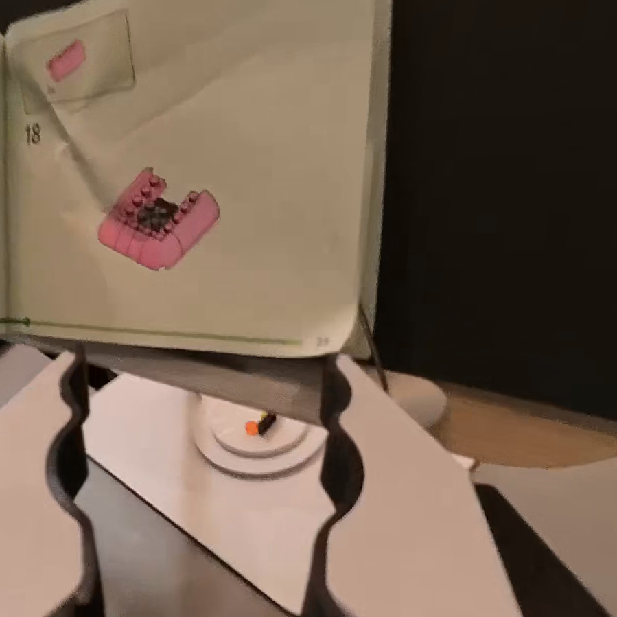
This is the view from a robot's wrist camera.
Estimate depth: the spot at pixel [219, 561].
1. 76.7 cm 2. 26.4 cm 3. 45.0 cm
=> 2.
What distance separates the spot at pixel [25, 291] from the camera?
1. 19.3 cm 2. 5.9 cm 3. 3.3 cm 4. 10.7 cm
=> 1.
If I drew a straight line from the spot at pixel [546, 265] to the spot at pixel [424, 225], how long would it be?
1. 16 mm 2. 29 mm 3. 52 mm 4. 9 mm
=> 2.
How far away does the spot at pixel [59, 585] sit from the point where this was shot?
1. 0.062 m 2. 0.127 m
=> 1.
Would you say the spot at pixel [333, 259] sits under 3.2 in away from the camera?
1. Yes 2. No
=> 2.
